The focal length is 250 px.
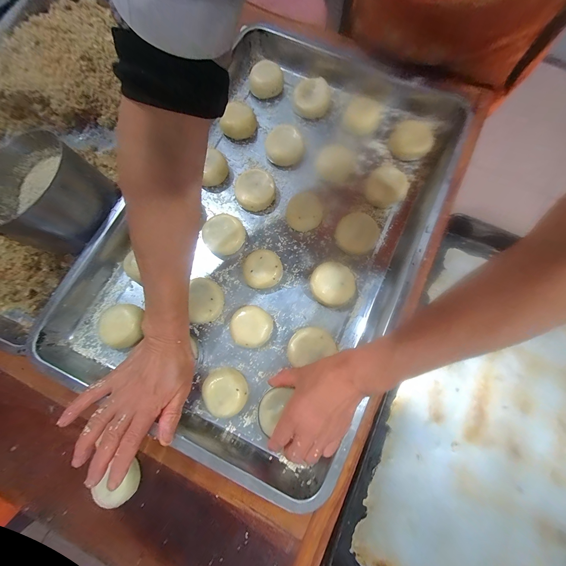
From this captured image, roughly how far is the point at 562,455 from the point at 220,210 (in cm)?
67.1

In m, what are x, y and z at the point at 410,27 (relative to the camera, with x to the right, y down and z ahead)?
(0.203, -0.407, 0.391)

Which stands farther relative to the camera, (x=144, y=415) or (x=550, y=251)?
(x=144, y=415)

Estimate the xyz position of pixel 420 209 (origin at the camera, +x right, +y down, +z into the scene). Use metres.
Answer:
(0.198, -0.106, 0.355)

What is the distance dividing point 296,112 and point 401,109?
175 millimetres

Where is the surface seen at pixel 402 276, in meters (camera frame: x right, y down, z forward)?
(0.153, -0.009, 0.316)

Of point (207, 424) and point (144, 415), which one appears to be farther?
point (207, 424)

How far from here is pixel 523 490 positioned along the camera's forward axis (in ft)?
1.259

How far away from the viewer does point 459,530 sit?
14.42 inches

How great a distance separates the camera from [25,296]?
357 mm

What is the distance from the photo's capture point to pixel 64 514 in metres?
0.308

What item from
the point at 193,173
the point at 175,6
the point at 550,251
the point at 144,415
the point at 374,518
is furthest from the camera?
the point at 374,518

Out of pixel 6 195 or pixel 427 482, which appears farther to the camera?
pixel 427 482

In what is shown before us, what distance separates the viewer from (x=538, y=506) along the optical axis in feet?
1.248

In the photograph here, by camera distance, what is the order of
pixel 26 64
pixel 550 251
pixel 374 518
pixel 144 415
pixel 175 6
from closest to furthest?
1. pixel 175 6
2. pixel 550 251
3. pixel 144 415
4. pixel 374 518
5. pixel 26 64

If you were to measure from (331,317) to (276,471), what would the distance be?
0.200m

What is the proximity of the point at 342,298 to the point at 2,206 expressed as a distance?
0.467 m

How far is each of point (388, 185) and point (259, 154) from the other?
0.696 feet

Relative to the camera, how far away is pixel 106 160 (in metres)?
0.393

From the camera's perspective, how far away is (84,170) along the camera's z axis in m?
0.307

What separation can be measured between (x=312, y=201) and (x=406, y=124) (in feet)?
0.719

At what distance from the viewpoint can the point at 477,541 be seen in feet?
1.198

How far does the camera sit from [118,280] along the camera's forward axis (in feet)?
1.137
